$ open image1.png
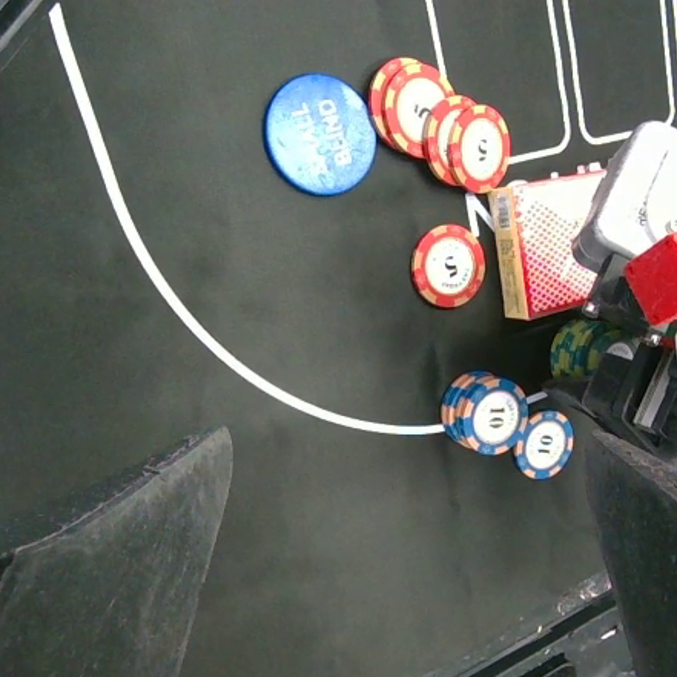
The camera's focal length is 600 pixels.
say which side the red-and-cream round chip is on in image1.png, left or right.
right

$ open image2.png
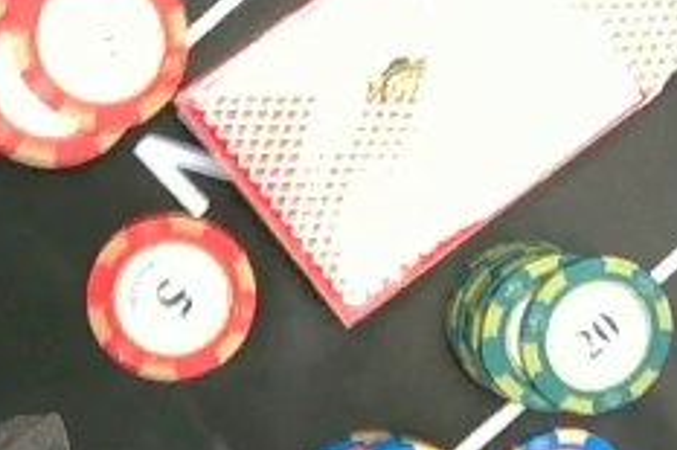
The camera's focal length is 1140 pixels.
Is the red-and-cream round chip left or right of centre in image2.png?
left

